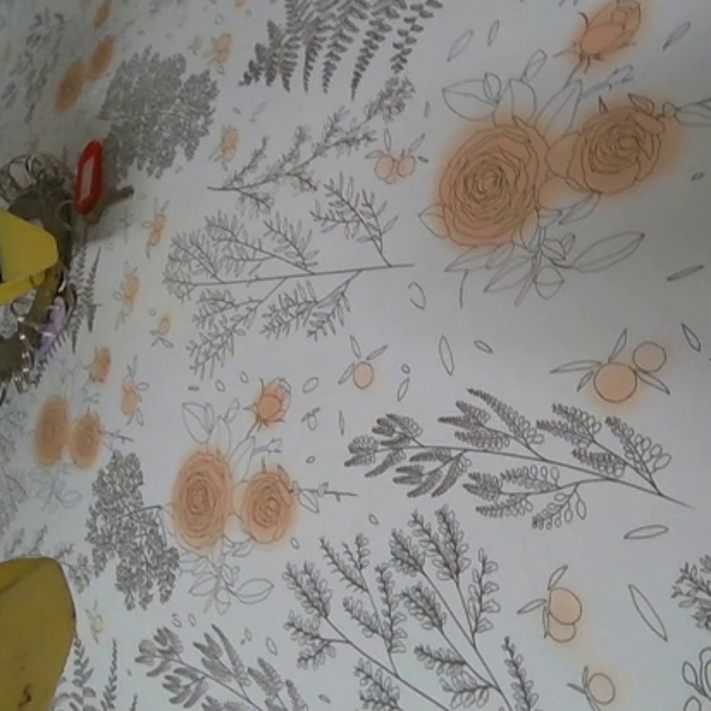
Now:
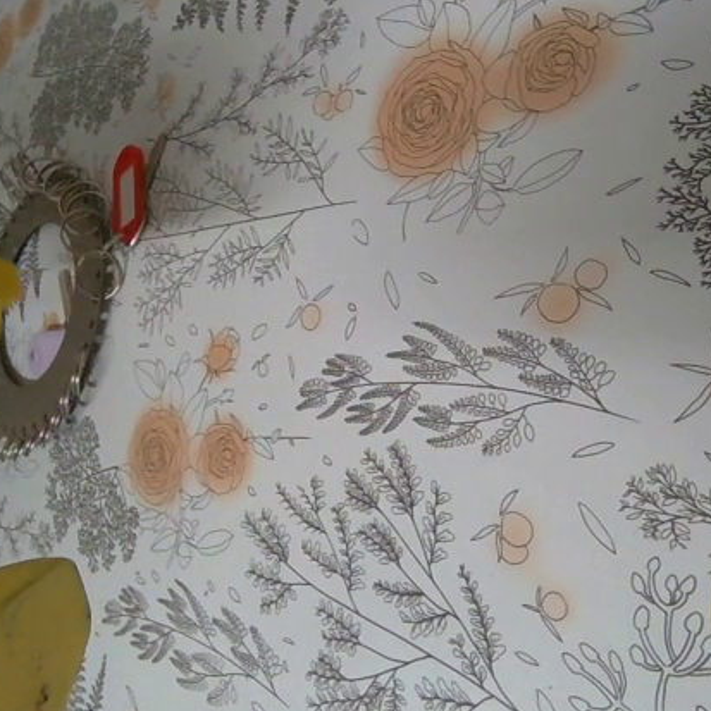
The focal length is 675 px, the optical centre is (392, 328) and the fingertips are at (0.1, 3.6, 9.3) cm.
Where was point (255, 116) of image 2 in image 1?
[317, 174]
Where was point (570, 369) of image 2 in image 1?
[625, 449]
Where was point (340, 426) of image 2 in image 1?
[388, 486]
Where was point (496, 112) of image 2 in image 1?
[559, 190]
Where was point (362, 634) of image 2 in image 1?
[401, 698]
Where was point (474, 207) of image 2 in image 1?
[533, 281]
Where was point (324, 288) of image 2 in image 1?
[378, 347]
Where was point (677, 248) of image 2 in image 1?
out of view
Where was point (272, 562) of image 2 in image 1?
[312, 616]
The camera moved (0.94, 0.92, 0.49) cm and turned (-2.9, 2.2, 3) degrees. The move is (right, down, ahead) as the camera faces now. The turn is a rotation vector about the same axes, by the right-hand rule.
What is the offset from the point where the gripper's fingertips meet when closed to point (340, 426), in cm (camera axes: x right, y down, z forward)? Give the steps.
Match in image 1: (388, 486)
Lens distortion: small
Without the rotation = (388, 486) rotated by (2.9, -2.2, -3) degrees = (370, 451)
Disparity in x = 370 − 340 = 30 px
Pixels from centre = 370 − 392 = -22 px
Depth = (focal length × move right − pixels from centre × move ahead) / disparity = (675 × 0.94 − (-22) × 0.49) / 30 = (634.5 − (-10.78)) / 30 = 645.28 / 30 = 21.5 cm
Right of the camera = (x − centre x) × depth / focal length = (340 − 392) × 21.5 / 675 = -1.7 cm
Down from the camera = (y − centre y) × depth / focal length = (426 − 328) × 21.5 / 675 = 3.1 cm
Offset = (right, down, depth) − fingertips = (-1.7, 3.1, 21.5) − (0.1, 3.6, 9.3) = (-1.8, -0.5, 12.2) cm
If I closed now, would that point be between the fingertips? no
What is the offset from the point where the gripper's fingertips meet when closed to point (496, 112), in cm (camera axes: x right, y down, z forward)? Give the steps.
Match in image 1: (559, 190)
Lens distortion: small
Without the rotation = (559, 190) rotated by (2.9, -2.2, -3) degrees = (525, 147)
Disparity in y = 147 − 112 = 35 px
Pixels from centre = 147 − 328 = -181 px
Depth = (focal length × move down − pixels from centre × move ahead) / disparity = (675 × 0.92 − (-181) × 0.49) / 35 = (621 − (-88.69)) / 35 = 709.69 / 35 = 20.3 cm
Right of the camera = (x − centre x) × depth / focal length = (496 − 392) × 20.3 / 675 = 3.1 cm
Down from the camera = (y − centre y) × depth / focal length = (112 − 328) × 20.3 / 675 = -6.5 cm
Offset = (right, down, depth) − fingertips = (3.1, -6.5, 20.3) − (0.1, 3.6, 9.3) = (3.0, -10.1, 11.0) cm
If I closed now, would that point be between the fingertips? no
